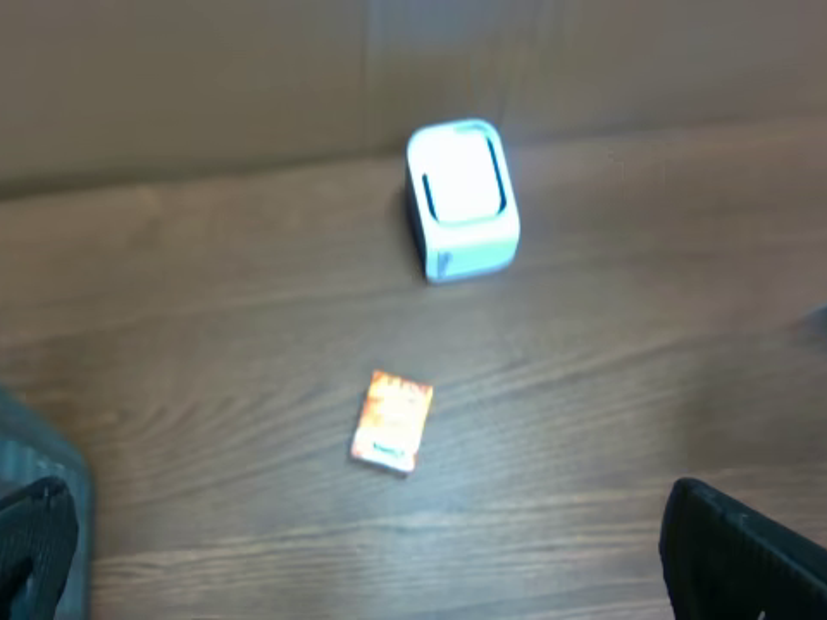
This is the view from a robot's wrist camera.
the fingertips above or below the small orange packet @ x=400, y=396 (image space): Below.
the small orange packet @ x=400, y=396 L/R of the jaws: Right.
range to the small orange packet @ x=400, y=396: 47.3 centimeters.
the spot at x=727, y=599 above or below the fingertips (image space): Below.
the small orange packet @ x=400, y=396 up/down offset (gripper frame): 20.1 centimeters down.
